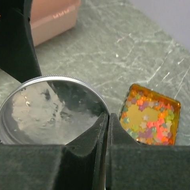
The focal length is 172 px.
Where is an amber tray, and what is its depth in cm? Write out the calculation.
Location: (130, 95)
Edge pixels: (122, 106), (177, 128)
Apparent span = sqrt((177 - 122)^2 + (128 - 106)^2) = 59 px
Physical span ≈ 18.3 cm
Depth = focal length * physical span / apparent span = 172 * 18.3 / 59 = 53.3 cm
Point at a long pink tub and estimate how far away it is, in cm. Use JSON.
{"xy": [56, 20], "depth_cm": 52.4}
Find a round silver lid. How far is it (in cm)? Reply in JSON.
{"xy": [51, 108], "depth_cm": 15.3}
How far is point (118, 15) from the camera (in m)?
0.730
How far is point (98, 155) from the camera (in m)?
0.041
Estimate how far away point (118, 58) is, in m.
0.633
